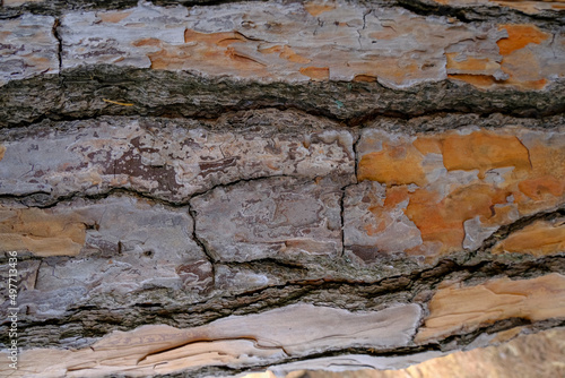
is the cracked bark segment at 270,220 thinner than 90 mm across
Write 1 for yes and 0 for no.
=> 1
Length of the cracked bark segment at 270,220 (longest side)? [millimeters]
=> 75
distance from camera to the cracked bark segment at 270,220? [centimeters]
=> 29.2
